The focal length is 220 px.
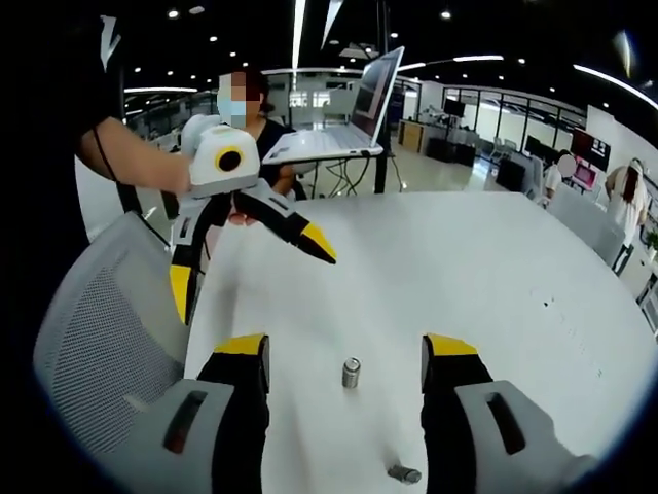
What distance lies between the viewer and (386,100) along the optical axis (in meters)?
0.379

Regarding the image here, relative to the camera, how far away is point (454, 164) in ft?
13.705

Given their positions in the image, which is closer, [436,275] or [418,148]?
[436,275]

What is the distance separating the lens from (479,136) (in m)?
3.942

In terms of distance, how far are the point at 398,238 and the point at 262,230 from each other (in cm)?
29.1

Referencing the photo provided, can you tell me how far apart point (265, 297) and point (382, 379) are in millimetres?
198

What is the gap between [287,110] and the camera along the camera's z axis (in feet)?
14.691

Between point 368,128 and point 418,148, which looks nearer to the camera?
point 368,128

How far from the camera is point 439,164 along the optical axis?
13.355 ft

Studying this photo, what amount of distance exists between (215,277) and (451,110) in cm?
520.8

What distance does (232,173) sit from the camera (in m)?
0.191

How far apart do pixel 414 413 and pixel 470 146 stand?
17.322 ft

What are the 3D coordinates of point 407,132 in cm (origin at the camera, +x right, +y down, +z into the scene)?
(162.8, -261.6, 447.7)

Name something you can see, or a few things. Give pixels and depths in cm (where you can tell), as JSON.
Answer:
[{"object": "open laptop", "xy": [372, 100], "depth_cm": 45.8}, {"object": "grey mesh chair", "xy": [104, 329]}]

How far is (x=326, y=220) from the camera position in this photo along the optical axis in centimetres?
49.2

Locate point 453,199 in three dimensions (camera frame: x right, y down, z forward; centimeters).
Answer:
(37.4, -14.4, 62.6)

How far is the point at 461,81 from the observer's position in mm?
3718

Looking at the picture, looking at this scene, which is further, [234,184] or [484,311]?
[484,311]
